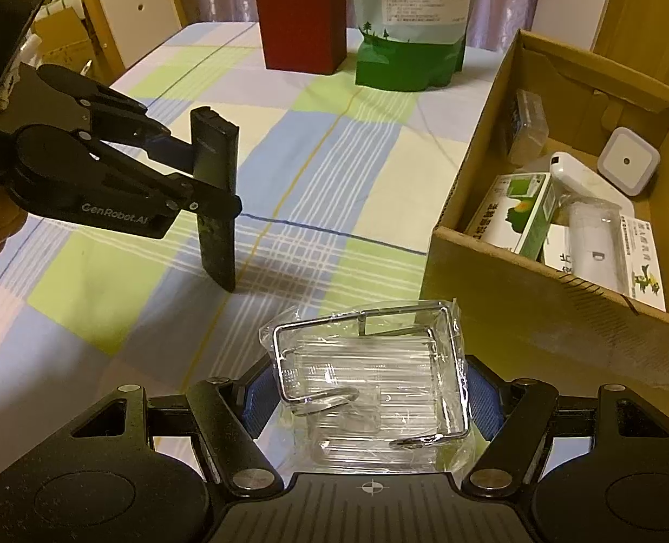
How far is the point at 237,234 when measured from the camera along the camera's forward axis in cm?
35.8

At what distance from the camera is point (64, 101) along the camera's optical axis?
149 millimetres

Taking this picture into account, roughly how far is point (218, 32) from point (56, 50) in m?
0.812

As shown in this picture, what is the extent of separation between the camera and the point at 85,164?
0.136m

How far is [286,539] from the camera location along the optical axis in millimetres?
46

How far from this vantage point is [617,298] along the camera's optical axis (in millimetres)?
160

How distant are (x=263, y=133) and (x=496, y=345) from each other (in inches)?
13.57

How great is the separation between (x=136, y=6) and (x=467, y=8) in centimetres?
112.2

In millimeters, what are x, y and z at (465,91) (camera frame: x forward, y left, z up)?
(498, -175, 247)

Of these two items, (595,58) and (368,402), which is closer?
(368,402)

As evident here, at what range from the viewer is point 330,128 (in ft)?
1.465

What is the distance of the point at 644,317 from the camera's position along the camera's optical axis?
0.157m

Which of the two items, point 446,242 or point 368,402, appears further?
point 446,242

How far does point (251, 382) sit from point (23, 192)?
10.9cm

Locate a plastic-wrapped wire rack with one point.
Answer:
[373, 389]

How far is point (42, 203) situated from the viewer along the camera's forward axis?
0.400ft

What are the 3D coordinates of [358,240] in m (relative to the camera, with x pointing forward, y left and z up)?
(0.348, -0.020, 0.027)

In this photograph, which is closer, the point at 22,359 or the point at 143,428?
the point at 143,428
